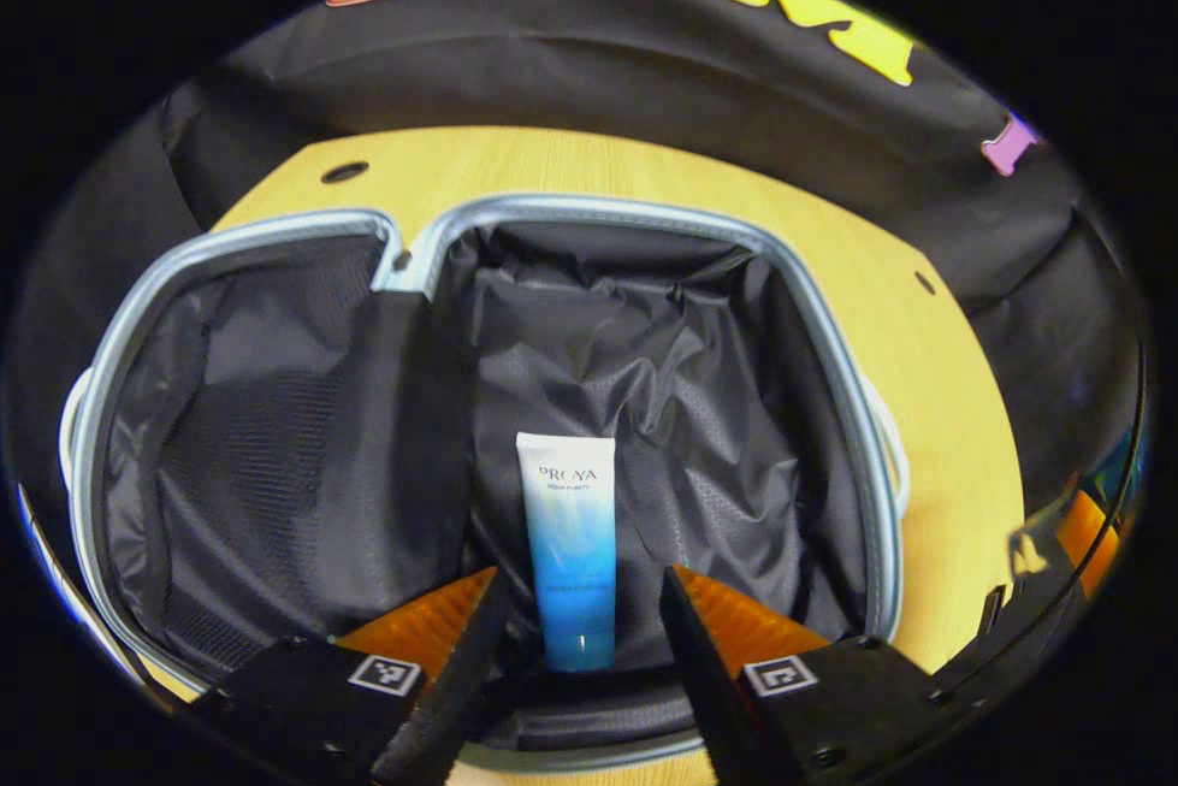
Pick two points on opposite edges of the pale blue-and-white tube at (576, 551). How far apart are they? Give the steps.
Real span: about 3.4 cm
Opposite edges: (532, 552), (615, 551)
Span in pixels = sqrt((615 - 532)^2 + (552 - 551)^2) = 83 px
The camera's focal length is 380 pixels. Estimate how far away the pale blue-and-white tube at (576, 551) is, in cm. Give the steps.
Distance from the camera = focal length * real span / span in pixels = 380 * 3.4 / 83 = 15.6 cm
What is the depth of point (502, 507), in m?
0.17
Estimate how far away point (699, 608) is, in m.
0.10
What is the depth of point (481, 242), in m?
0.19
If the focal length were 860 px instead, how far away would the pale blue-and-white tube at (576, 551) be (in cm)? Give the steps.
Distance from the camera = focal length * real span / span in pixels = 860 * 3.4 / 83 = 35.2 cm
